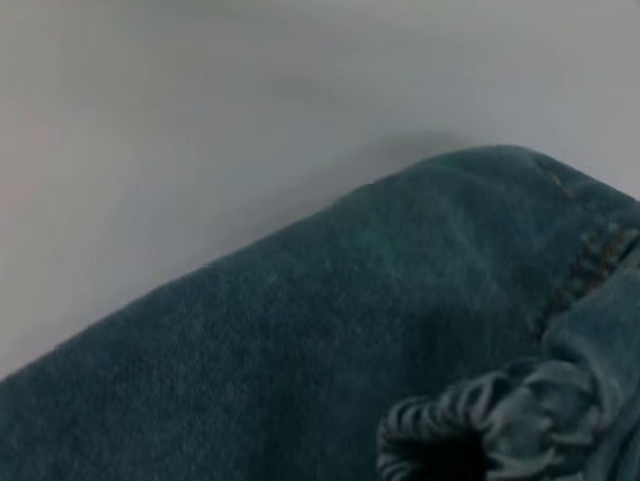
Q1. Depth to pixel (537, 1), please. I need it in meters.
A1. Depth: 0.395 m.

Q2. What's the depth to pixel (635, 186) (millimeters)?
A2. The camera is 357 mm from pixel (635, 186).

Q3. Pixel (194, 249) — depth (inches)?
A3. 9.9 in, roughly.

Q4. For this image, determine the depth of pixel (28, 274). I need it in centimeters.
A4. It's 22.6 cm away.

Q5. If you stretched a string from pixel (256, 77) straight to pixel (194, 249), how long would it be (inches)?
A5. I get 3.2 in.

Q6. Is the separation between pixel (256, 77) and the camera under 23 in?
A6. yes

